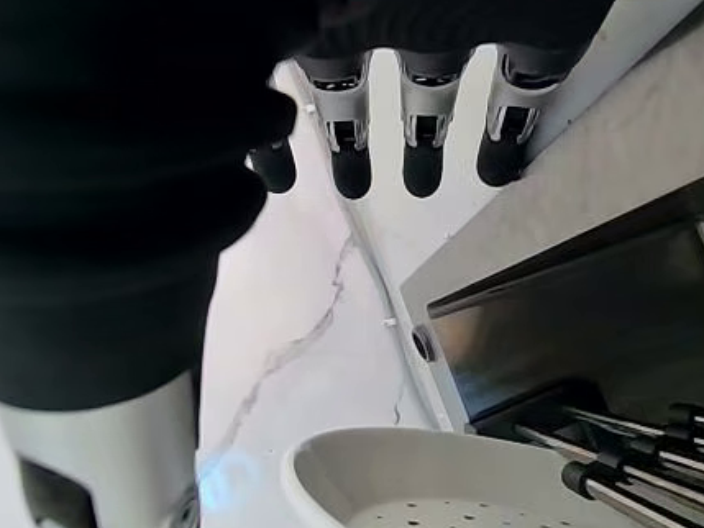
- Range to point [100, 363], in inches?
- 2.5in
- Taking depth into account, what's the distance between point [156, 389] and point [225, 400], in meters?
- 0.477m
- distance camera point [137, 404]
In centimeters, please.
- 7.1cm
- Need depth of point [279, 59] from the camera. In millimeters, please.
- 61mm
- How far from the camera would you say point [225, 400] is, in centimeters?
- 52.3cm
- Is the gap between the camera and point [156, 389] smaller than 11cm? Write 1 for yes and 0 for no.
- 1
